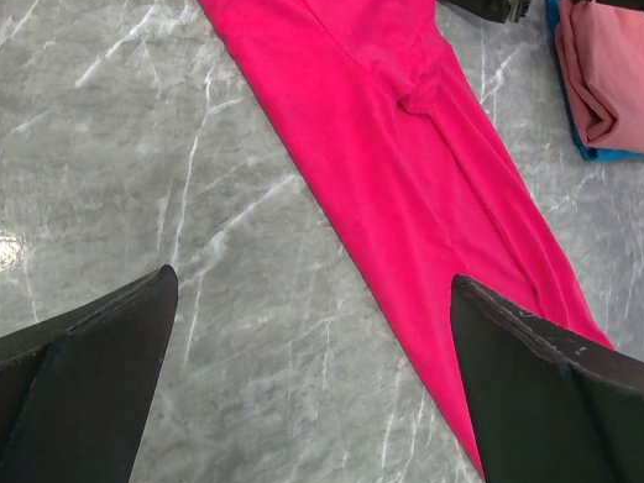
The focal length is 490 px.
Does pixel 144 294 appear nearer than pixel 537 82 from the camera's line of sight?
Yes

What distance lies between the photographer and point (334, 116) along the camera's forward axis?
15.00 inches

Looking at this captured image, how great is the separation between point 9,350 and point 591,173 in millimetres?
662

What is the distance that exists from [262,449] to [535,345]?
0.276 m

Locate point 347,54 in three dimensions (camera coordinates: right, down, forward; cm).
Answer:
(2.1, -15.3, 39.1)

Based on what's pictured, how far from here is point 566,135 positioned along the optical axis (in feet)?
1.918

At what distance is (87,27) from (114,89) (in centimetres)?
4.2

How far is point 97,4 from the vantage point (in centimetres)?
30.7

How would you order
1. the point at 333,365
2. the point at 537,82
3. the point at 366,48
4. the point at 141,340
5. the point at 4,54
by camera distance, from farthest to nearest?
1. the point at 537,82
2. the point at 366,48
3. the point at 333,365
4. the point at 4,54
5. the point at 141,340

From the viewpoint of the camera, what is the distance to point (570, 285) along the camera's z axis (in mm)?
516

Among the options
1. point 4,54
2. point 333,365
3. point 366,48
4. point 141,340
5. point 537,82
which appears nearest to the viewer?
point 141,340

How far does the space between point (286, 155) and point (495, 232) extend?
233mm

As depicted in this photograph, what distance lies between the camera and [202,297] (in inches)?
12.55

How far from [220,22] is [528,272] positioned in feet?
1.213

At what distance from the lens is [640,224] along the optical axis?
25.82 inches

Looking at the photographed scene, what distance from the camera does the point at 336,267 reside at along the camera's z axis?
378 mm

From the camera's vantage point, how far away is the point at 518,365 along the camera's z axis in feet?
0.313

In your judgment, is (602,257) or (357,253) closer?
(357,253)

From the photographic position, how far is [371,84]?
15.47 inches

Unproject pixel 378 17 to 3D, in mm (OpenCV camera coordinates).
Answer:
(51, -199, 422)

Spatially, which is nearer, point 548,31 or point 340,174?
point 340,174

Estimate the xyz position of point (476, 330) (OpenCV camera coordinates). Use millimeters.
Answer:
(40, 23, 124)

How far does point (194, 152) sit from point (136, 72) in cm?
6.3
